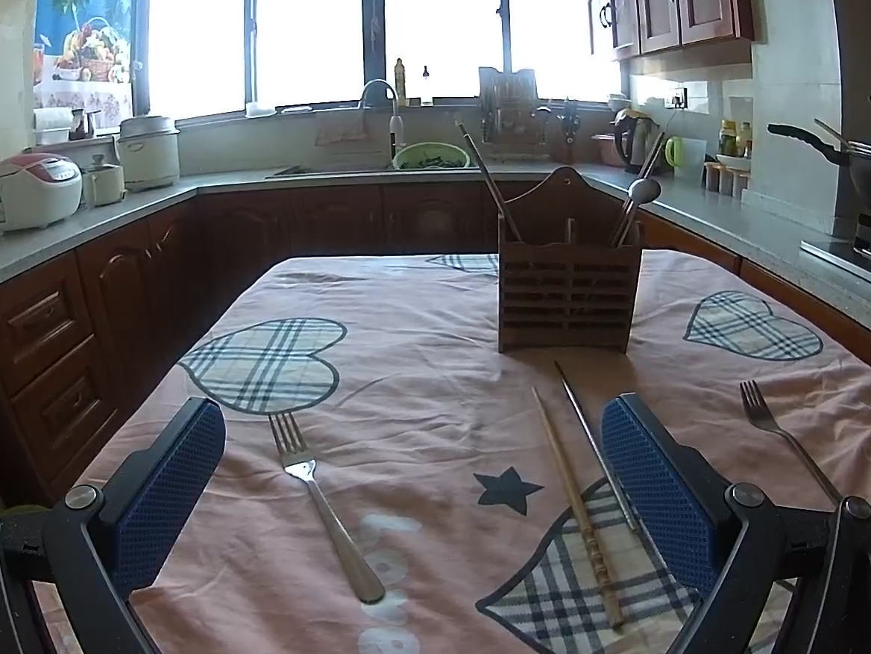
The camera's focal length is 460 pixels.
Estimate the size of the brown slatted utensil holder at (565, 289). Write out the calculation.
Physical span: about 20.2 cm
Edges: (569, 167), (569, 346)
Span in the image = 346 - 167 = 179 px
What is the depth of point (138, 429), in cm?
32.4
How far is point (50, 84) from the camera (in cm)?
138.1
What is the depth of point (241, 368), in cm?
46.0
